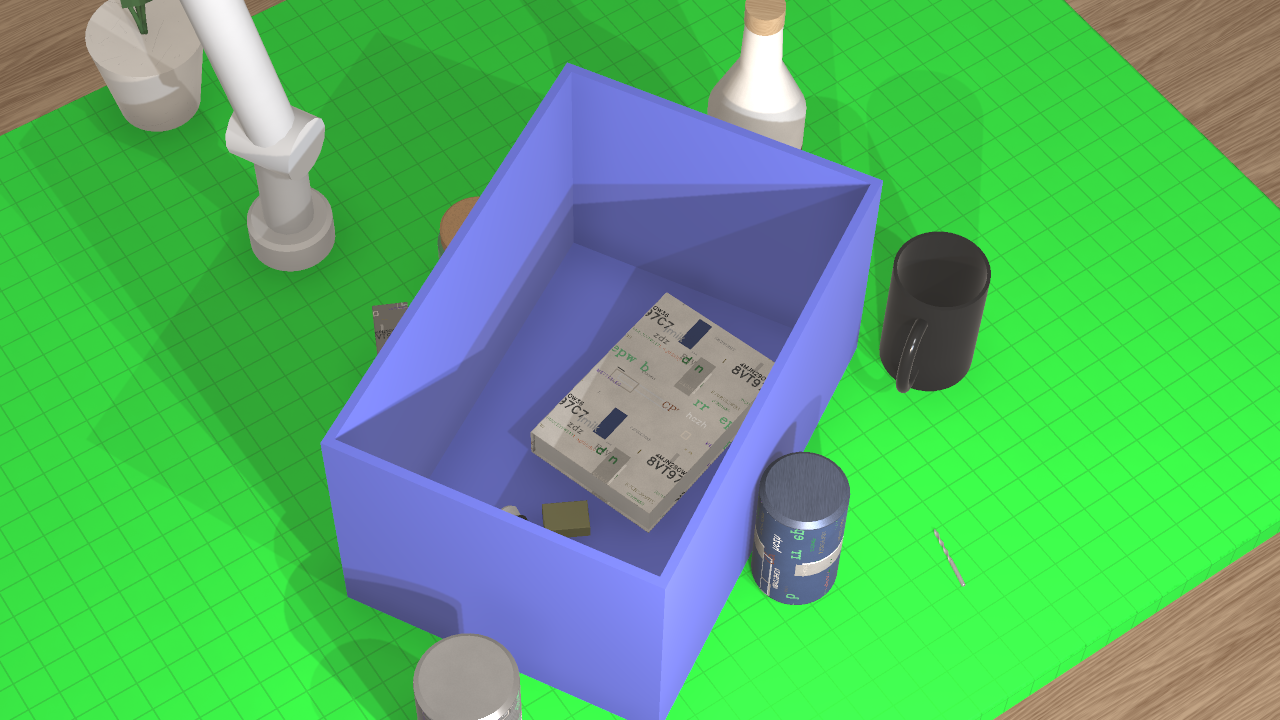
The camera sees the mug @ x=930, y=332 at a depth of 1.90 m.
Relative to the camera, the surface at x=595, y=0 sits at a depth of 2.19 m.
The block @ x=567, y=518 has a depth from the camera of 1.87 m.
The camera sees the can @ x=799, y=527 at a depth of 1.76 m.
Measured from the camera, the book @ x=653, y=412 is 1.91 m away.
As the crow flies, the can @ x=799, y=527 to the book @ x=653, y=412 is 0.20 m.
Relative to the camera, the surface at x=1066, y=615 sits at a depth of 1.85 m.
